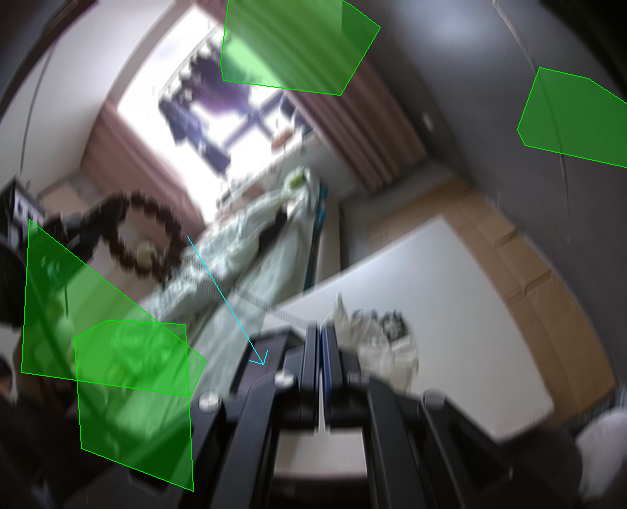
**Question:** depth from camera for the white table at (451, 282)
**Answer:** 285 mm

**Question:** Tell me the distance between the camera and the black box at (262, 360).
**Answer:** 357 mm

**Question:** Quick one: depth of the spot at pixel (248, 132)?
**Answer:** 2445 mm

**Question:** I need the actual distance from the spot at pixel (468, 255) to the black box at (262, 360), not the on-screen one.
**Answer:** 344 mm

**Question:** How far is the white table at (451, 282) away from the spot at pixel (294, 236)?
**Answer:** 705 mm

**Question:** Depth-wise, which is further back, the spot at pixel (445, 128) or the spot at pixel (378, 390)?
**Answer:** The spot at pixel (445, 128)

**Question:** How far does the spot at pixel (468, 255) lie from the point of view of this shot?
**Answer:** 287 mm

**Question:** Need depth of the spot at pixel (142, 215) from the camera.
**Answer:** 1995 mm

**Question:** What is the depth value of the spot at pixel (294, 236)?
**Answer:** 923 mm

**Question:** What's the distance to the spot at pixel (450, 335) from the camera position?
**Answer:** 238 mm

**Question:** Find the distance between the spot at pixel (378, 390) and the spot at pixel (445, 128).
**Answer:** 1270 mm

